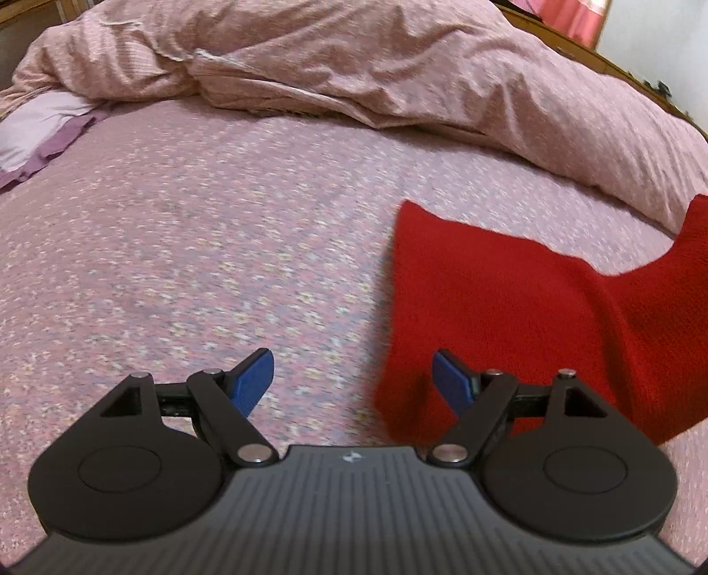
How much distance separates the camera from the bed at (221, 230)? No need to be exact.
29 cm or so.
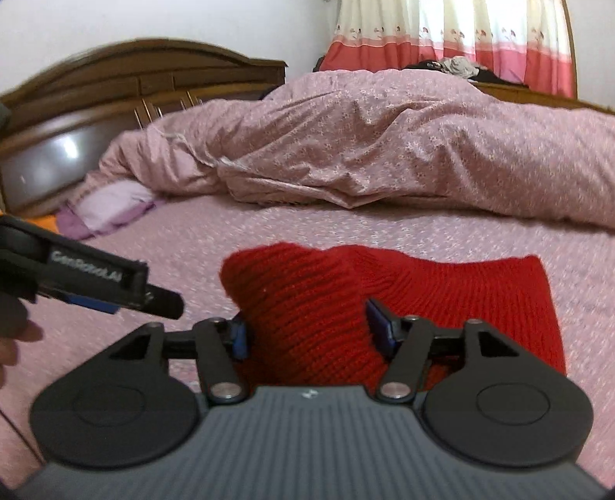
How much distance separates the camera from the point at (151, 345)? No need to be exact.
7 cm or so.
